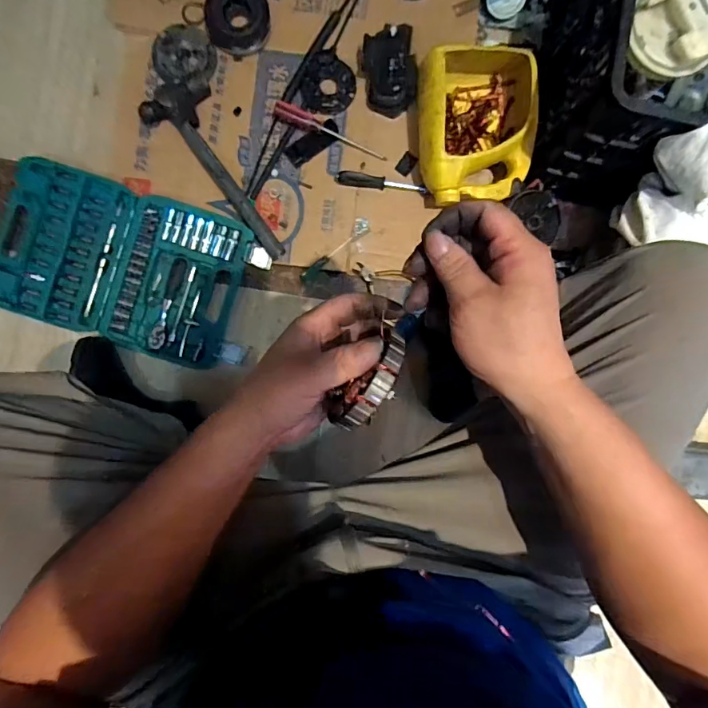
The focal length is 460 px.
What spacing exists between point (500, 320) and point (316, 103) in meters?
0.69

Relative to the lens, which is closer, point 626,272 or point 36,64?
point 626,272

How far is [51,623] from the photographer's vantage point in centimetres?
29.0

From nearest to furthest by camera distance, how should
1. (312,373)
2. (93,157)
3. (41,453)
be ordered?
1. (312,373)
2. (41,453)
3. (93,157)

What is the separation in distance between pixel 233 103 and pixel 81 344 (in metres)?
0.48

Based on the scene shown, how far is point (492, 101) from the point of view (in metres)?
0.80

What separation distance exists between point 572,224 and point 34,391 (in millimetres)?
828

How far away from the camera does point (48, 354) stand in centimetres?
75.8

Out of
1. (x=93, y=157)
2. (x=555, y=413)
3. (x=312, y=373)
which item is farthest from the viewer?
(x=93, y=157)

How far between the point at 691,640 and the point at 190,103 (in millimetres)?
899

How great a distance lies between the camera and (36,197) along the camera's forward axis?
2.560 feet

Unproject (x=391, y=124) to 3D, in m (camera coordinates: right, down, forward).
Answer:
(0.066, -0.400, 0.802)

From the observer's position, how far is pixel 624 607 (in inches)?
11.09

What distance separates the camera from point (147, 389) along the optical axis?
781 mm

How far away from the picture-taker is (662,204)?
0.61 m

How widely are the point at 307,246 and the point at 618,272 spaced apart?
1.736 ft

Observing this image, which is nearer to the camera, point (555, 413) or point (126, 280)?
point (555, 413)

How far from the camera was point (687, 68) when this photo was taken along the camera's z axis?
572 mm

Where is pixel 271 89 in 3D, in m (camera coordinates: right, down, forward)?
(-0.147, -0.469, 0.816)

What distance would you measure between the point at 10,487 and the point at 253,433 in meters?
0.19

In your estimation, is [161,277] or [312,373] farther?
[161,277]

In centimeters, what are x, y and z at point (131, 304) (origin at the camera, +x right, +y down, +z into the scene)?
(-37.3, -8.2, 77.3)

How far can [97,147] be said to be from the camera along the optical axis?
2.582ft
